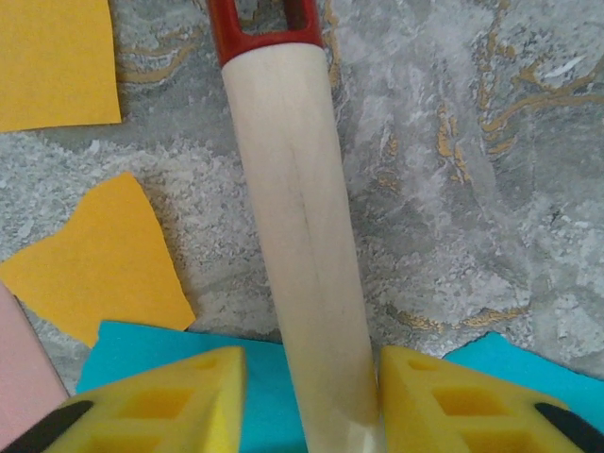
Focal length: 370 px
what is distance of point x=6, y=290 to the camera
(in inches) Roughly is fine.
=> Around 4in.
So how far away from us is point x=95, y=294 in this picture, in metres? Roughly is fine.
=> Estimated at 0.10m.
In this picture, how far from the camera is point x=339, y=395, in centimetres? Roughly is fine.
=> Looks like 8cm.
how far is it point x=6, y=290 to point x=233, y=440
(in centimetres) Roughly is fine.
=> Looks like 8cm.
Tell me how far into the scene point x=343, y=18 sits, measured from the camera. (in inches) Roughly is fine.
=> I'd say 4in.
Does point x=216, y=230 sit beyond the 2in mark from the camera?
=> Yes
